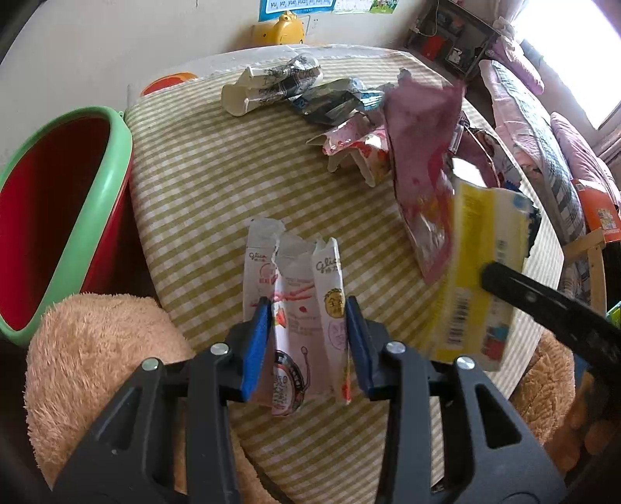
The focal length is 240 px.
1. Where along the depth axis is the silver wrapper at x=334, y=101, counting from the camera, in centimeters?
17.1 centimeters
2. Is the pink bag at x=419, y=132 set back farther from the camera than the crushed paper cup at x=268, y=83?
no
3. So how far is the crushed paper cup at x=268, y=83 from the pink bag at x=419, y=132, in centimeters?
13.2 centimeters
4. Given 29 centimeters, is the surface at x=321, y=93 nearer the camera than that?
yes
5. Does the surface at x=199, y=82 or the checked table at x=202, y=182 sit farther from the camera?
the surface at x=199, y=82
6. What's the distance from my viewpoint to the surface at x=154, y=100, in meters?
0.178 meters
